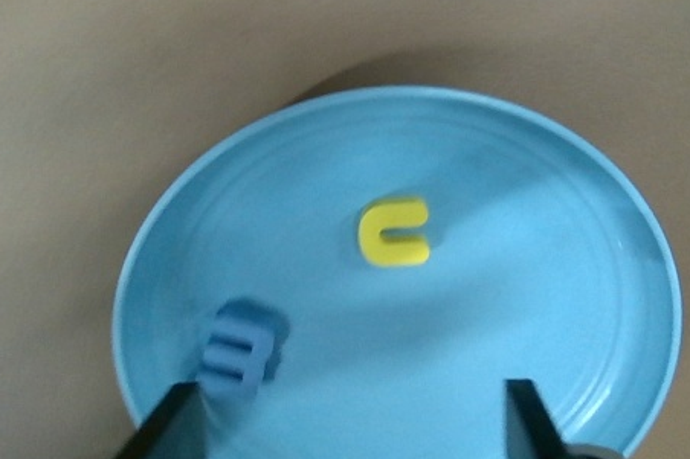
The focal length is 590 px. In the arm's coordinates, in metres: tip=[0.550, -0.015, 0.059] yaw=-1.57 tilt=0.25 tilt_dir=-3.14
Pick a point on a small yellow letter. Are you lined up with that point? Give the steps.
Small yellow letter: at (390, 229)
Spot straight below the gripper: (363, 282)
Error right in the image ≈ 0.010 m
Error up in the image ≈ 0.023 m
Image right, in the arm's axes = (cos(yaw), sin(yaw)) = (cos(-1.57), sin(-1.57)) = (0.001, -1.000)
Image up, in the arm's axes = (-sin(yaw), cos(yaw)) = (1.000, 0.001)
Move = error right * image right + error up * image up = 0.010 * (0.001, -1.000) + 0.023 * (1.000, 0.001) = (0.023, -0.010) m
Goal = tip + move = (0.550, -0.015) + (0.023, -0.010) = (0.573, -0.025) m
Distance to move = sqrt(0.023^2 + (-0.010)^2) = 0.025 m
Lined up (within 0.02 m)? 0.025 >= 0.02, so no
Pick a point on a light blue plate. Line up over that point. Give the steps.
Light blue plate: at (544, 270)
Spot straight below the gripper: (363, 282)
Error right in the image ≈ 0.067 m
Error up in the image ≈ 0.004 m
Image right, in the arm's axes = (cos(yaw), sin(yaw)) = (cos(-1.57), sin(-1.57)) = (0.001, -1.000)
Image up, in the arm's axes = (-sin(yaw), cos(yaw)) = (1.000, 0.001)
Move = error right * image right + error up * image up = 0.067 * (0.001, -1.000) + 0.004 * (1.000, 0.001) = (0.004, -0.067) m
Goal = tip + move = (0.550, -0.015) + (0.004, -0.067) = (0.554, -0.082) m
Distance to move = sqrt(0.004^2 + (-0.067)^2) = 0.067 m
Lined up before the move (within 0.02 m)? 0.067 >= 0.02, so no
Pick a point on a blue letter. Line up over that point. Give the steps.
Blue letter: at (238, 349)
Spot straight below the gripper: (363, 282)
Error right in the image ≈ -0.048 m
Error up in the image ≈ -0.024 m
Image right, in the arm's axes = (cos(yaw), sin(yaw)) = (cos(-1.57), sin(-1.57)) = (0.001, -1.000)
Image up, in the arm's axes = (-sin(yaw), cos(yaw)) = (1.000, 0.001)
Move = error right * image right + error up * image up = -0.048 * (0.001, -1.000) + (-0.024) * (1.000, 0.001) = (-0.024, 0.048) m
Goal = tip + move = (0.550, -0.015) + (-0.024, 0.048) = (0.526, 0.033) m
Distance to move = sqrt((-0.024)^2 + 0.048^2) = 0.054 m
Lined up before the move (within 0.02 m)? 0.054 >= 0.02, so no
